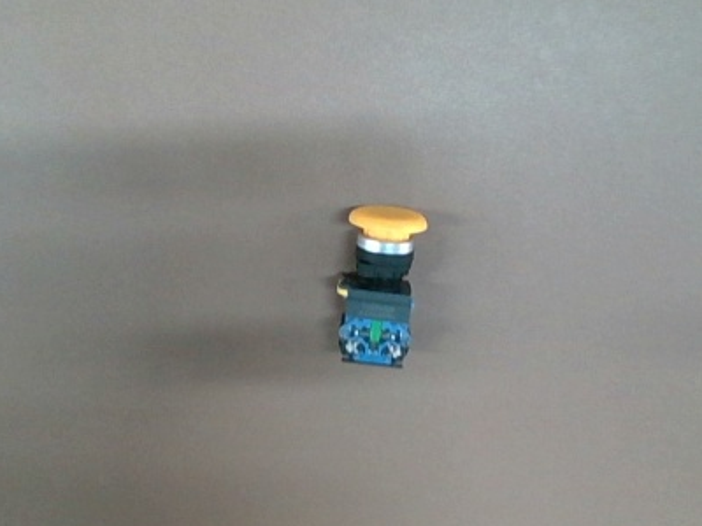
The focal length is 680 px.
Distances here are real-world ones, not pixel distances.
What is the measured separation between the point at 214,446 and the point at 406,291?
0.148m

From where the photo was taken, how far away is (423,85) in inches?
13.51

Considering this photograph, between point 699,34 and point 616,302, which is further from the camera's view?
point 616,302

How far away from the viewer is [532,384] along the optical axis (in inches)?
14.74

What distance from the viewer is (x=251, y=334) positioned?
1.226 feet

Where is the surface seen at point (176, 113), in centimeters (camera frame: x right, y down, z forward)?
(-8.8, -7.5, 35.0)

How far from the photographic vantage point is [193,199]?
359 mm

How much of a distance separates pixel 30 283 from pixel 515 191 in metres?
0.263

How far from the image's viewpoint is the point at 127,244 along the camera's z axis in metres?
0.365

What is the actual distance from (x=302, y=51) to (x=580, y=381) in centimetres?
22.9

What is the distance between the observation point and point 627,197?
0.351 meters

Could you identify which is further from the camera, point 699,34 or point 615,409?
point 615,409

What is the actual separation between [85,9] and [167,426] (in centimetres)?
22.3

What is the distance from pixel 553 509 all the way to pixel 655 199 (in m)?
0.187

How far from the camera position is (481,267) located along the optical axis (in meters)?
0.362

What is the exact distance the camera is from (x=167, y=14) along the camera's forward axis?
34.0cm

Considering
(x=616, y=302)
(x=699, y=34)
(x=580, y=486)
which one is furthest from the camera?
(x=580, y=486)

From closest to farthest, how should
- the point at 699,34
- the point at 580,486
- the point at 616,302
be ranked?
the point at 699,34 → the point at 616,302 → the point at 580,486

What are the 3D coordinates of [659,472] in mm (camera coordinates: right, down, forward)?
(180, 122, 383)

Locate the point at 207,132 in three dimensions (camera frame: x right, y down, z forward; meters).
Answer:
(-0.072, -0.065, 0.352)

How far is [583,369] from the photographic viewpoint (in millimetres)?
371

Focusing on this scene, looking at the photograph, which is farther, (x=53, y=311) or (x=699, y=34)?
(x=53, y=311)

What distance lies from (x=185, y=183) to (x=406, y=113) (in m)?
0.119
